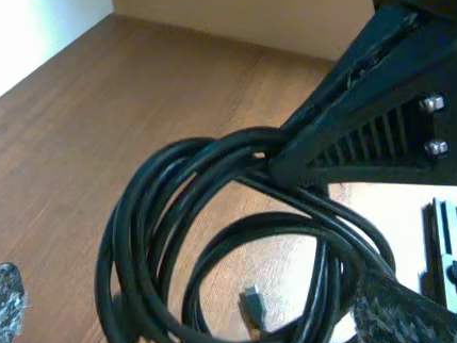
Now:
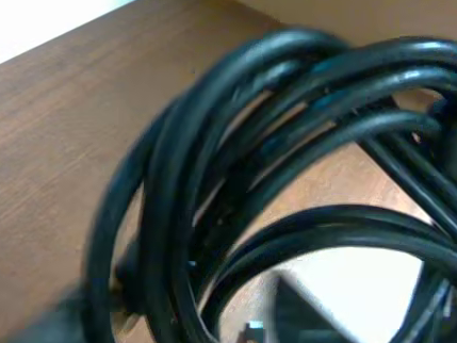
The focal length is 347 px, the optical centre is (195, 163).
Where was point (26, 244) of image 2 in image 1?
hidden
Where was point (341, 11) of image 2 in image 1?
[261, 10]
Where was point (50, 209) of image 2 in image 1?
[21, 272]
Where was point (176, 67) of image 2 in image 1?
[118, 101]
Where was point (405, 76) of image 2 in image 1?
moved
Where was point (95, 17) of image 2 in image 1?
[29, 72]
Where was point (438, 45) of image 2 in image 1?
moved
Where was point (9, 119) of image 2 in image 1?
out of view
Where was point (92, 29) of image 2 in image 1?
[28, 84]
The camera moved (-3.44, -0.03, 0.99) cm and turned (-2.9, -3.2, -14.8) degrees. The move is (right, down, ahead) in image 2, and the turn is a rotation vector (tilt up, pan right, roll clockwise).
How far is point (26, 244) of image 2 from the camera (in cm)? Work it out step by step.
Match in image 1: hidden, so can't triangulate
Estimated depth ≈ 38.9 cm
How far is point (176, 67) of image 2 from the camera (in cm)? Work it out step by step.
Match in image 1: (118, 101)
Lens distortion: small
Corrected for the turn = (118, 101) rotated by (2.9, 3.2, 14.8) degrees = (158, 68)
Parallax in x = 158 - 176 = -18 px
Pixels from centre = 158 - 195 = -37 px
Depth = (focal length × move right - pixels from centre × move ahead) / parallax = (347 × (-3.44) - (-37) × 0.99) / (-18) = (-1193.68 - (-36.63)) / (-18) = -1157.05 / (-18) = 64.3 cm
